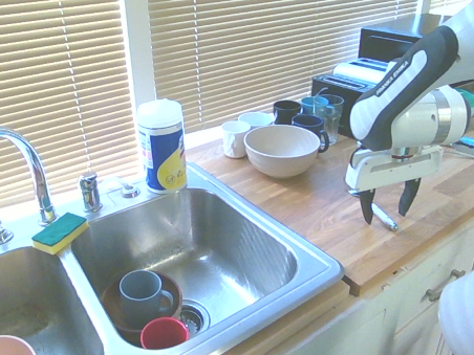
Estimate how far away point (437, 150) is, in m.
0.808
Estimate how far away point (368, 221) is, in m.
0.858
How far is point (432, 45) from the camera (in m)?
0.521
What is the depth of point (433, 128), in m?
0.643
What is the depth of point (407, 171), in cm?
81.7
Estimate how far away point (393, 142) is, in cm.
65.6
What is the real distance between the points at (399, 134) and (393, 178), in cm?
20.7
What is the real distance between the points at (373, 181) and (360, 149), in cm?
7.8
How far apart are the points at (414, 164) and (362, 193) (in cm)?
11.3
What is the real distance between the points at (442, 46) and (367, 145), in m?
0.207
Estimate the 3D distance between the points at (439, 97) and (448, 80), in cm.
14.0
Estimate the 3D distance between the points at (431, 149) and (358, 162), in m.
0.150
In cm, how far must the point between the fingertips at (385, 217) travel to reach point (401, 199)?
5.1
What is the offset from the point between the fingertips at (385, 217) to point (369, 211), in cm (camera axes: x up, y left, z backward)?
2.0, 5.0, 3.6
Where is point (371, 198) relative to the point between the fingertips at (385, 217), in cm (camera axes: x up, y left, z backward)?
4.8, 5.1, 4.8
